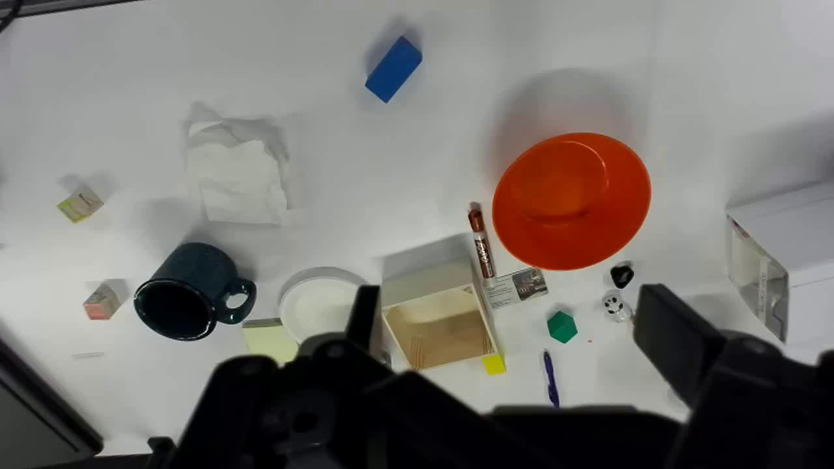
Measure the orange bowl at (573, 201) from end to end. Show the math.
Real size: about 17.5 cm
Opposite edges: (492, 201), (649, 201)
Apparent size = 649 - 492 = 157 px
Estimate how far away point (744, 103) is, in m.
0.527
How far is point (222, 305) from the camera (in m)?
0.631
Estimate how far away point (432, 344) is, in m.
0.716
